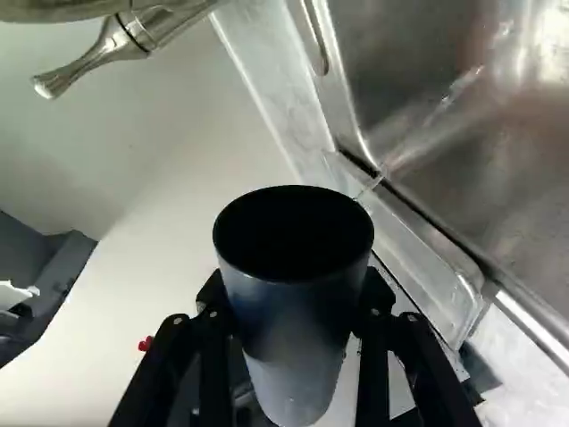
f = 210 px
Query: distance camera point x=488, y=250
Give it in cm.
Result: Depth: 17.5 cm.
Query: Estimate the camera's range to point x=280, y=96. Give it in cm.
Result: Its depth is about 36.0 cm.
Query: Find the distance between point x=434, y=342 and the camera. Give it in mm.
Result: 101 mm from the camera.
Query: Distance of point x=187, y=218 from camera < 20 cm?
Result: no
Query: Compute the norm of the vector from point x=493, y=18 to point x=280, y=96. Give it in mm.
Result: About 274 mm.
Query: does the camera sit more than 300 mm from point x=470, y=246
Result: no
